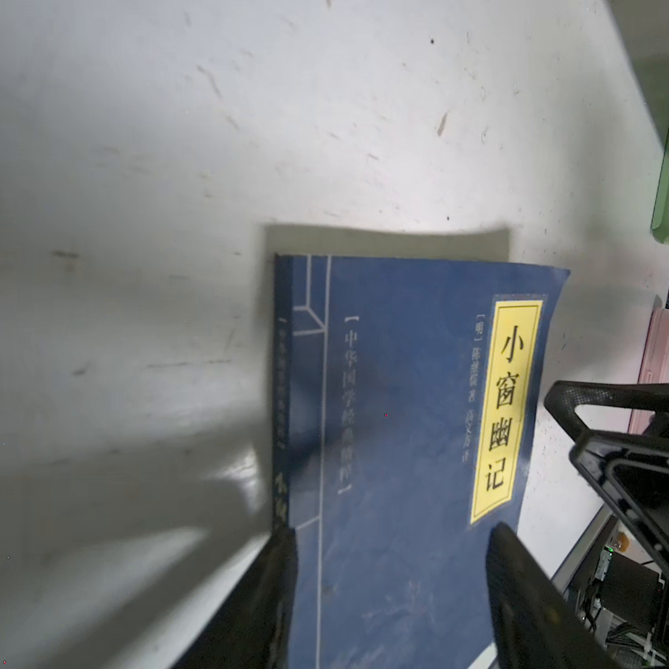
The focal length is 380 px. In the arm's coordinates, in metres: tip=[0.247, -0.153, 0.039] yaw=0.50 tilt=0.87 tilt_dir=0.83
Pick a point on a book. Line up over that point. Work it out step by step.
Book: pixel (408, 344)
Spot straight below the gripper: (333, 507)
Gap right in the image ≈ 0.027 m
Gap up in the image ≈ 0.040 m
Image right, in the arm's axes = (cos(yaw), sin(yaw)) = (cos(0.50), sin(0.50)) = (0.878, 0.479)
Image up, in the arm's axes = (-sin(yaw), cos(yaw)) = (-0.479, 0.878)
Move = gap right × image right + gap up × image up = 0.027 × (0.878, 0.479) + 0.040 × (-0.479, 0.878) = (0.005, 0.048) m
Goal = tip + move = (0.247, -0.153) + (0.005, 0.048) = (0.252, -0.105) m
Distance to move = √(0.005² + 0.048²) = 0.048 m
Already lined up (within 0.02 m)? 0.048 ≥ 0.02, so no
